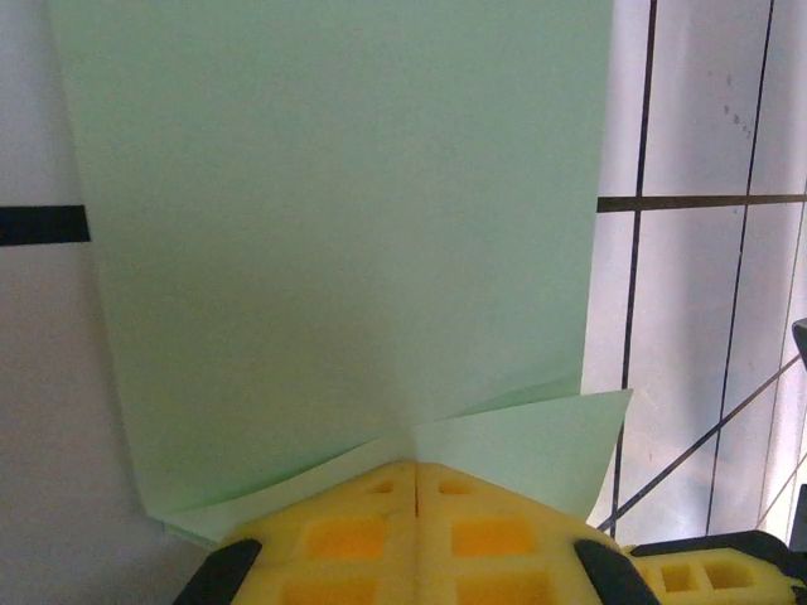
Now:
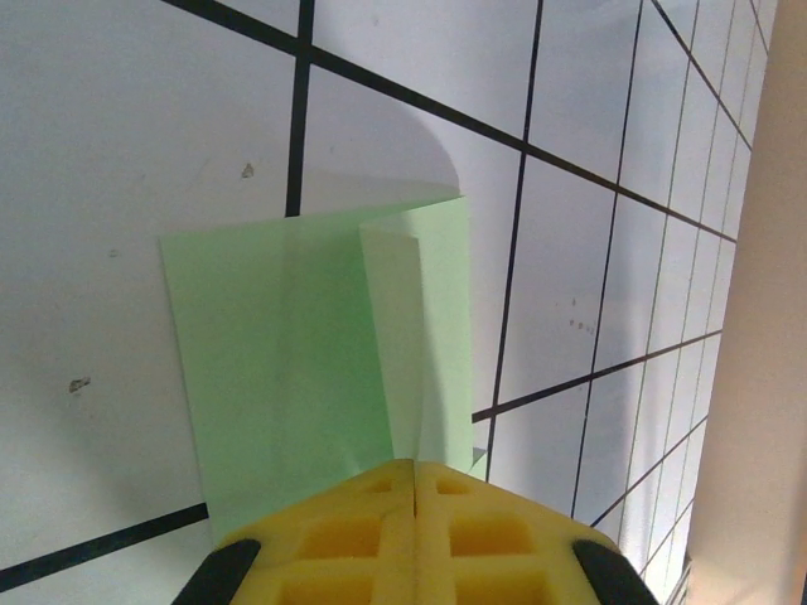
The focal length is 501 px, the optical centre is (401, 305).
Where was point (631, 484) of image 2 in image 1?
[785, 362]
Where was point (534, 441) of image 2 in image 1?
[684, 266]
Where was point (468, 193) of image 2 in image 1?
out of view
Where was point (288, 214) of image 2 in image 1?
out of view
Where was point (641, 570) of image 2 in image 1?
[792, 473]
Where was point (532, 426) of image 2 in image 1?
[682, 244]
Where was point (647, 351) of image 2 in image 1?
[806, 189]
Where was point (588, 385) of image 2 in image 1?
[743, 210]
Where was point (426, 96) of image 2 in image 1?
out of view
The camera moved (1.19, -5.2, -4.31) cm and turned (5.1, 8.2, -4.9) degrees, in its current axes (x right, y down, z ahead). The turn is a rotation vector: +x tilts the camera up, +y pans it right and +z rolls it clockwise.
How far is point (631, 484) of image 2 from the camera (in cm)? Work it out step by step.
Same point in image 1: (785, 362)
Lens distortion: small
Corrected for the turn = (785, 362) rotated by (-5.1, -8.2, 4.9) degrees = (679, 428)
Disparity in y = 428 − 484 = -56 px
Pixels from centre = 428 − 305 = 123 px
Depth = (focal length × move down − pixels from centre × move ahead) ÷ disparity = (501 × (-5.2) − 123 × (-4.31)) ÷ (-56) = (-2605.2 − (-530.13)) ÷ (-56) = -2075.07 ÷ (-56) = 37.1 cm
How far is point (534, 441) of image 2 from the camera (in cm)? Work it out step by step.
Same point in image 1: (684, 266)
Lens distortion: small
Corrected for the turn = (684, 266) rotated by (-5.1, -8.2, 4.9) degrees = (596, 332)
Disparity in y = 332 − 441 = -109 px
Pixels from centre = 332 − 305 = 27 px
Depth = (focal length × move down − pixels from centre × move ahead) ÷ disparity = (501 × (-5.2) − 27 × (-4.31)) ÷ (-109) = (-2605.2 − (-116.37)) ÷ (-109) = -2488.83 ÷ (-109) = 22.8 cm
